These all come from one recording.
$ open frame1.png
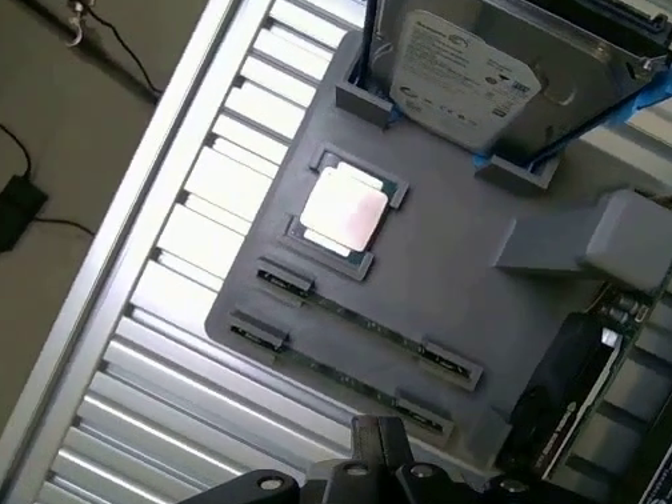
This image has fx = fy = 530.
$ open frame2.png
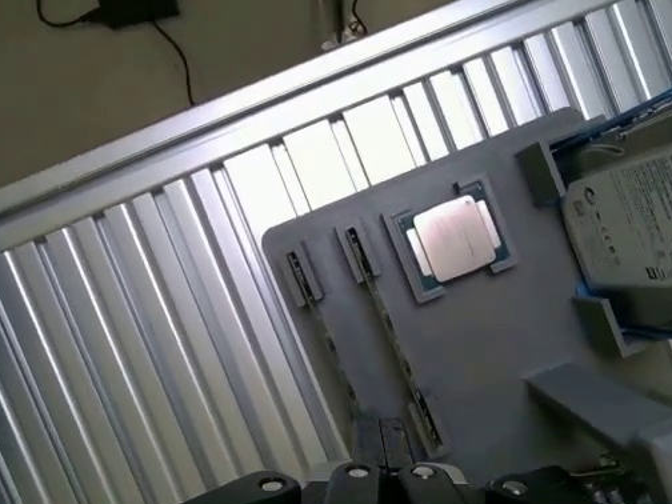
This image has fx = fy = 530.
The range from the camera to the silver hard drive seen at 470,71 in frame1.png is 22.4 cm.
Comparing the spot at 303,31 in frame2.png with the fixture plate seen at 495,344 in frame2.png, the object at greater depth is the spot at 303,31 in frame2.png.
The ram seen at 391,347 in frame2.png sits 31.5 cm from the camera.
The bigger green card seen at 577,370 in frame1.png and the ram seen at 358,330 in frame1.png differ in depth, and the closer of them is the bigger green card.
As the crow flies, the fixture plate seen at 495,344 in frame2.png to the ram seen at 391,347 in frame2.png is 6.3 cm.
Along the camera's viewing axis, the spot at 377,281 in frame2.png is 31.5 cm out.
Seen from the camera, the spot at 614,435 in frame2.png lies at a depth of 20.7 cm.
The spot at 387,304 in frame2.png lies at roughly 31.5 cm from the camera.
